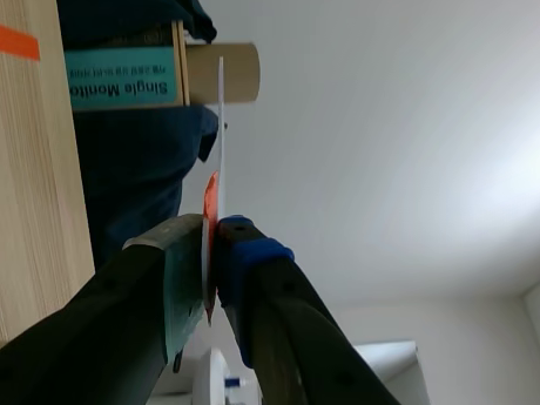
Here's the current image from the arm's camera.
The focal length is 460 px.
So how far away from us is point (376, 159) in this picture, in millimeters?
1444 mm
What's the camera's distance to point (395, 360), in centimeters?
258.0 cm
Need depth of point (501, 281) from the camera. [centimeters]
234.3 cm
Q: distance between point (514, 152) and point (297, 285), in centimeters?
156.7 cm
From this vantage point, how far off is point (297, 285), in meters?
0.092 m
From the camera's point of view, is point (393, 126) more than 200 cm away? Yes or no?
no
